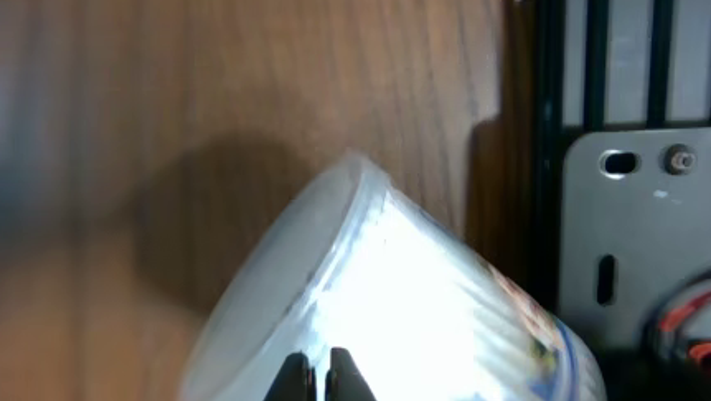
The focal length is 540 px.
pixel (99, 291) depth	0.174 meters.
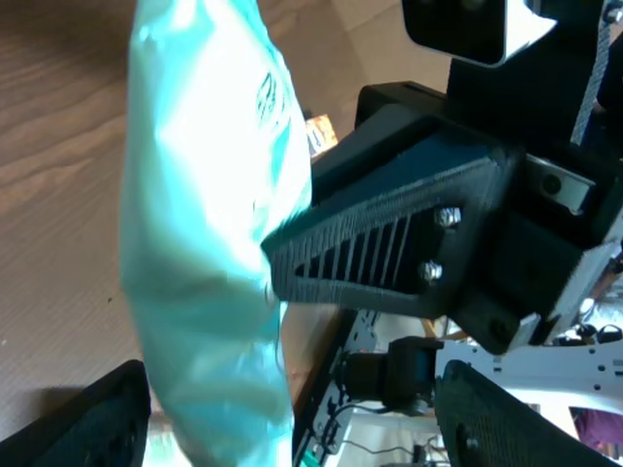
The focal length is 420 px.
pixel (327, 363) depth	0.581 meters.
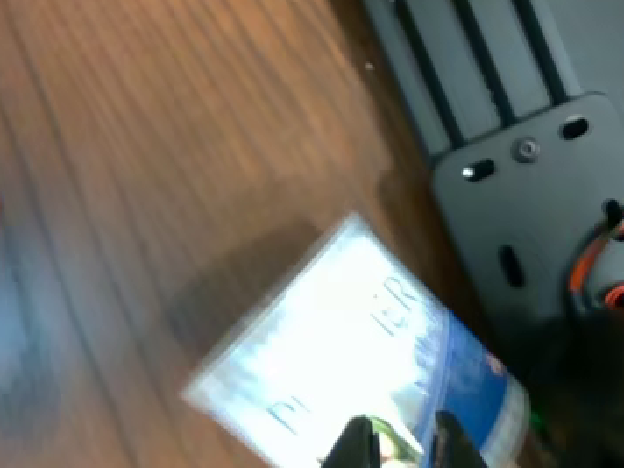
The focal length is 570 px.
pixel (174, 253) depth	0.231 meters.
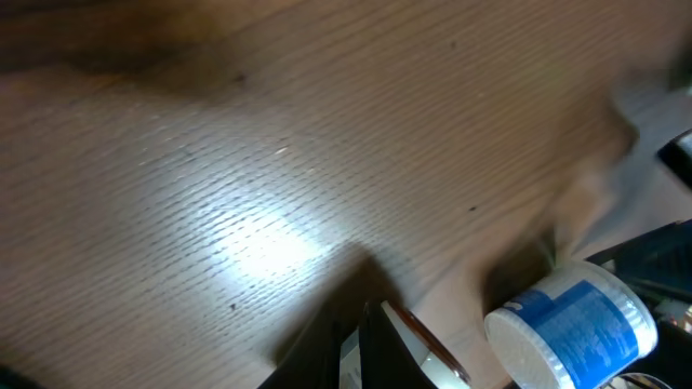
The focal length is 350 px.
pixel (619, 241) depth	0.337 meters.
